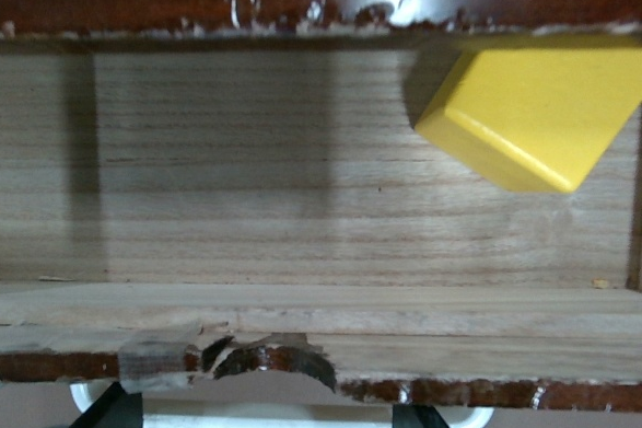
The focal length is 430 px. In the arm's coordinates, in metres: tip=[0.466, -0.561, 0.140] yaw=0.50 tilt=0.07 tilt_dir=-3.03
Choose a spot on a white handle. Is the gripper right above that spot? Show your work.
White handle: at (282, 418)
Going straight down, the gripper lands at: (277, 366)
Offset right in the picture ~ 0.004 m
Offset up in the picture ~ -0.014 m
Picture right, in the arm's axes = (cos(yaw), sin(yaw)) = (cos(0.50), sin(0.50)) = (0.878, 0.479)
Picture up, in the arm's axes = (-sin(yaw), cos(yaw)) = (-0.479, 0.878)
Move = offset right * picture right + offset up * picture up = 0.004 * (0.878, 0.479) + (-0.014) * (-0.479, 0.878) = (0.010, -0.010) m
Goal = tip + move = (0.466, -0.561) + (0.010, -0.010) = (0.476, -0.571) m
Length of the move = sqrt(0.010**2 + (-0.010)**2) = 0.014 m
Lined up (within 0.02 m)? 0.014 < 0.02, so yes
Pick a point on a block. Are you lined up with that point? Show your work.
Block: at (527, 112)
Going straight down, the gripper lands at: (277, 366)
Offset right in the picture ~ 0.089 m
Offset up in the picture ~ 0.102 m
Picture right, in the arm's axes = (cos(yaw), sin(yaw)) = (cos(0.50), sin(0.50)) = (0.878, 0.479)
Picture up, in the arm's axes = (-sin(yaw), cos(yaw)) = (-0.479, 0.878)
Move = offset right * picture right + offset up * picture up = 0.089 * (0.878, 0.479) + 0.102 * (-0.479, 0.878) = (0.029, 0.132) m
Goal = tip + move = (0.466, -0.561) + (0.029, 0.132) = (0.495, -0.429) m
Length of the move = sqrt(0.029**2 + 0.132**2) = 0.135 m
Lined up (within 0.02 m)? 0.135 >= 0.02, so no
